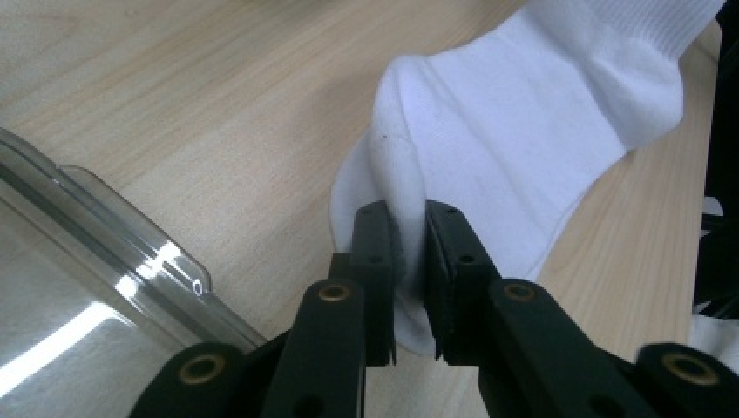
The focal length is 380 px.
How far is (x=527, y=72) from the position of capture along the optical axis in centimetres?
16.9

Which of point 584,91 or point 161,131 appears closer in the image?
point 161,131

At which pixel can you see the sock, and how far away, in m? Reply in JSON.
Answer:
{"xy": [523, 131], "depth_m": 0.155}

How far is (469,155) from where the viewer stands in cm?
12.7

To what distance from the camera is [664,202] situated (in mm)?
192

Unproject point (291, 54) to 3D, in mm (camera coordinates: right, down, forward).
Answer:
(-27, -54, 132)

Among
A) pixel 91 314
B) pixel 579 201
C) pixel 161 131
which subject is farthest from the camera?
pixel 579 201

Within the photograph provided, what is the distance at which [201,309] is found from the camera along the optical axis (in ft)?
0.295

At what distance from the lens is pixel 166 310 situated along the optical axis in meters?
0.087

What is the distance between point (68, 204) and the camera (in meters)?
0.087

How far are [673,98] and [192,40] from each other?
0.632ft

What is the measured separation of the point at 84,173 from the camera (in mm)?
92

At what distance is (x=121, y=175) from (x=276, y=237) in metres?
0.042

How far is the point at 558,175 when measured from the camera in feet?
0.509

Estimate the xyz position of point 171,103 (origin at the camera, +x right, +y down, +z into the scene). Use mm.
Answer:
(-57, -30, 108)

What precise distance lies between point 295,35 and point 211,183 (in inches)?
2.62

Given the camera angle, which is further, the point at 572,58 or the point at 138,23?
the point at 572,58

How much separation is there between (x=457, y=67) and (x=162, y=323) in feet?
0.451
